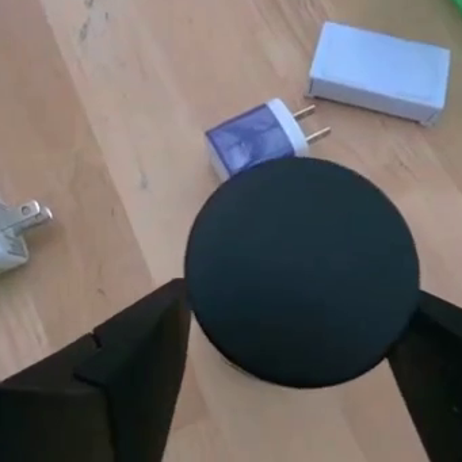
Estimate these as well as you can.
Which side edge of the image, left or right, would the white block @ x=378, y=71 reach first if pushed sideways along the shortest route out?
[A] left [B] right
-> B
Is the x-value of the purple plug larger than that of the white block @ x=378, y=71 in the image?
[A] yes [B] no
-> B
